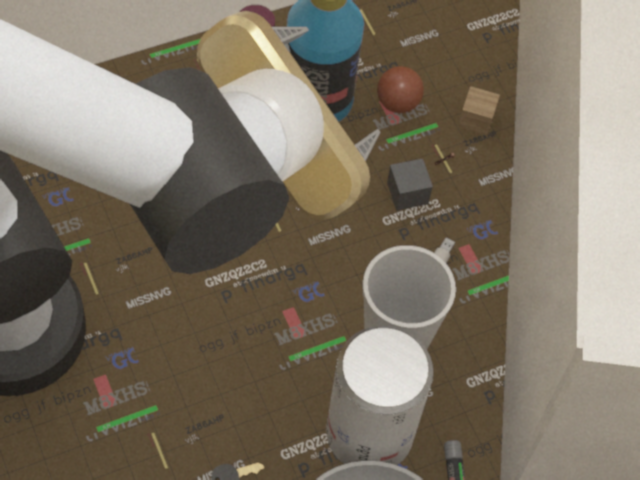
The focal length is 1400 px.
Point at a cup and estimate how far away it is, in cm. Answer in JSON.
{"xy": [408, 291], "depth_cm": 106.8}
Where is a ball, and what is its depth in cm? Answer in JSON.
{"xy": [400, 89], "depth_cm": 117.5}
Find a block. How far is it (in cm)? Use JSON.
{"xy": [478, 110], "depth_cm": 118.2}
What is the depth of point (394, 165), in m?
1.147
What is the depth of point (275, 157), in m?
0.875
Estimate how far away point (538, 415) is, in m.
0.917
